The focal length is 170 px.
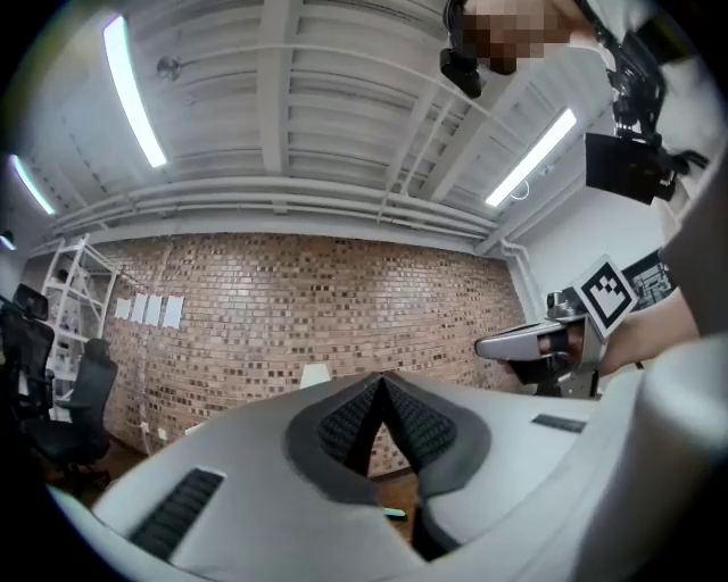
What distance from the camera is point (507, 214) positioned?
80.25 inches

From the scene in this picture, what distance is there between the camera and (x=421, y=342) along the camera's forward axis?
1.529 m

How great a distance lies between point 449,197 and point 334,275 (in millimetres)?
1748

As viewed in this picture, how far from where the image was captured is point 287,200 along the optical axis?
4.363ft

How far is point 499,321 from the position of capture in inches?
76.54

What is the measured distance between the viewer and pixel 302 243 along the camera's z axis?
5.168ft

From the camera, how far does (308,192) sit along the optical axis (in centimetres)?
165.1

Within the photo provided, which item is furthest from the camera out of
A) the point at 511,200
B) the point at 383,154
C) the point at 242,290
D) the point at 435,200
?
the point at 511,200

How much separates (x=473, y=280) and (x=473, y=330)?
68.5cm

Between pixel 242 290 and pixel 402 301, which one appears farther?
pixel 402 301

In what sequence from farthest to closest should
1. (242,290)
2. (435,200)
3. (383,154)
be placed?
1. (435,200)
2. (383,154)
3. (242,290)

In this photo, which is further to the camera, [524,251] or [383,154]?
[524,251]

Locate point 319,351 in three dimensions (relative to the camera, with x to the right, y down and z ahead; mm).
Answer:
(-420, 502, 1261)

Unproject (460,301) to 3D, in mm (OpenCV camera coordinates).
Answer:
(1007, 163, 1856)

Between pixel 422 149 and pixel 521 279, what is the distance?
247.5 cm

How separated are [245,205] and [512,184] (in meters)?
2.443

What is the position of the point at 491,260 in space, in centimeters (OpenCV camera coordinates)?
(188.0, -42.5, 238.4)

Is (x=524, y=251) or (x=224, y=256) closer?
(x=224, y=256)

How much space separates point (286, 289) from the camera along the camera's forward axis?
1.368 meters

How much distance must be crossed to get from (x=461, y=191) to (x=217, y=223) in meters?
2.811

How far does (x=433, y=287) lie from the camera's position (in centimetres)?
182.1

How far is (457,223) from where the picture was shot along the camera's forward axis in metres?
1.852

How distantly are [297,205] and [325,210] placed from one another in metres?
0.300
